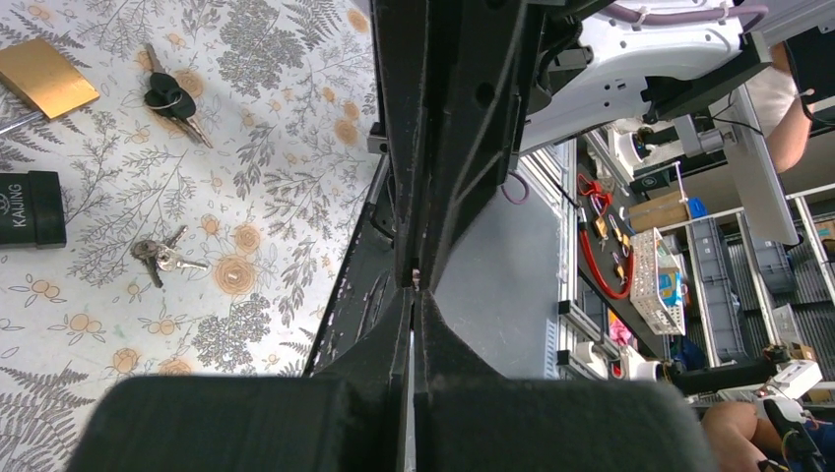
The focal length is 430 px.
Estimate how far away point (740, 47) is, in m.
0.37
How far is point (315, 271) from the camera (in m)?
0.49
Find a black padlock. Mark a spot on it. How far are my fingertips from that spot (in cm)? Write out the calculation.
Where the fingertips would meet: at (413, 293), depth ~ 14.9 cm
Black padlock: at (32, 228), depth ~ 29.7 cm
Forward = object depth - fingertip depth = 29.7 - 14.9 = 14.8 cm
Right of the fingertips ~ -27.2 cm
Down from the fingertips ~ -2.7 cm
Distance = sqrt(forward**2 + right**2 + down**2) = sqrt(14.8**2 + (-27.2)**2 + (-2.7)**2) = 31.1 cm
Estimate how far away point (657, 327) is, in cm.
134.2
